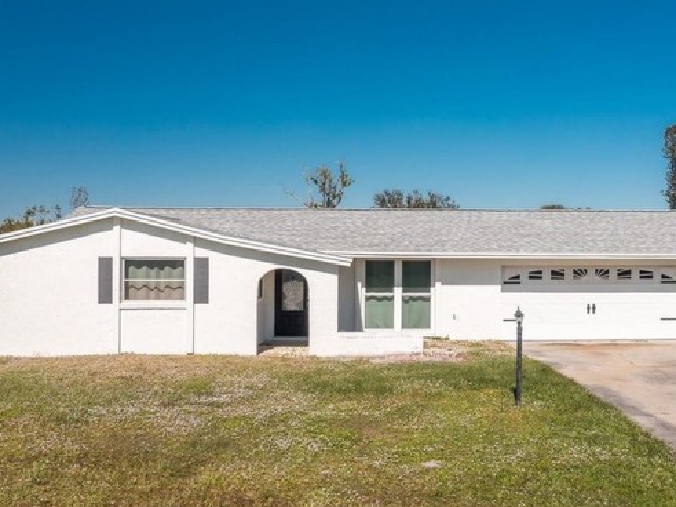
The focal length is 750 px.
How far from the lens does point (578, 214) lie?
71.9ft

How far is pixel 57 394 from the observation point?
11727 mm

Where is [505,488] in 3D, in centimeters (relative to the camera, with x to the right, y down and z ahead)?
(151, 212, 657)

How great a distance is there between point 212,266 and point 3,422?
6.73 m

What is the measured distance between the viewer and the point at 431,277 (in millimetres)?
18470

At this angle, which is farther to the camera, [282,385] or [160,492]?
[282,385]

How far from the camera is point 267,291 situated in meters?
18.2

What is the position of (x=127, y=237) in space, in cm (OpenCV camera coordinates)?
(-432, -31, 1632)

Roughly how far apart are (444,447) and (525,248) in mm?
11129

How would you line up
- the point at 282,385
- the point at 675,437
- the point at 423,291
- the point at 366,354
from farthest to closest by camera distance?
the point at 423,291 > the point at 366,354 > the point at 282,385 > the point at 675,437

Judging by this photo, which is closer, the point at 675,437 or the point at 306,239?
the point at 675,437

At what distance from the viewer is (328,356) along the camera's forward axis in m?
15.8

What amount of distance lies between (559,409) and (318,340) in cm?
711

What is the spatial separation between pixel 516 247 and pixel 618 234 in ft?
10.6

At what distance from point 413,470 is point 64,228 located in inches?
442

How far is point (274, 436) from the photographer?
28.9 feet

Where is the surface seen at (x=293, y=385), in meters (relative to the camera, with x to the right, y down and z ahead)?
(-0.69, 2.12, 12.20)

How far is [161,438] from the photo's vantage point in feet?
29.0

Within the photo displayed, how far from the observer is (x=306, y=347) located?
17.0 meters

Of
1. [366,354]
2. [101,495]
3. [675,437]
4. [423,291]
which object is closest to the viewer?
[101,495]

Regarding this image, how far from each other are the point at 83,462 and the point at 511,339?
12.3 metres

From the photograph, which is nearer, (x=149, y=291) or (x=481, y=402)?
(x=481, y=402)

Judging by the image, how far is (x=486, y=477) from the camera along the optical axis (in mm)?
6910
